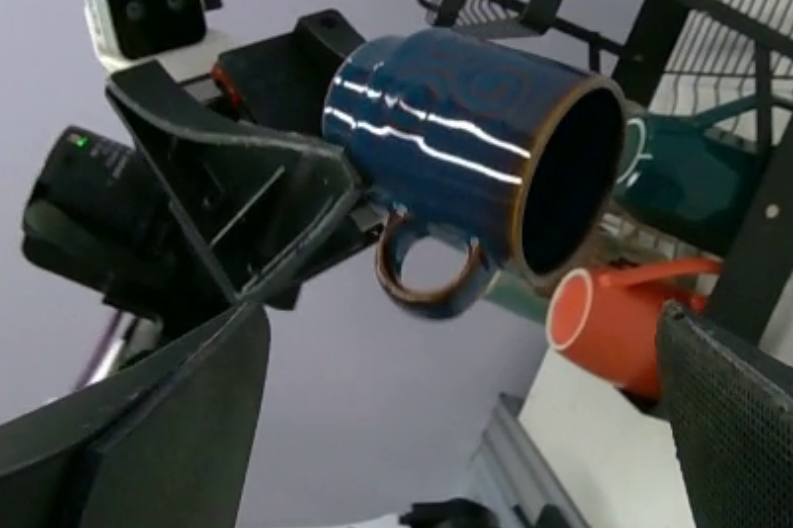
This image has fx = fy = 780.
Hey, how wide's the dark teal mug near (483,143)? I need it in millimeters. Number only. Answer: 80
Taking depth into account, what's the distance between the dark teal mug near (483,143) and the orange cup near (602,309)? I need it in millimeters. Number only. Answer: 309
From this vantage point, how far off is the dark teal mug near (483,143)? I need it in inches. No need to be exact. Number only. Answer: 8
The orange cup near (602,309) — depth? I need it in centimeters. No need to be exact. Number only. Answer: 49
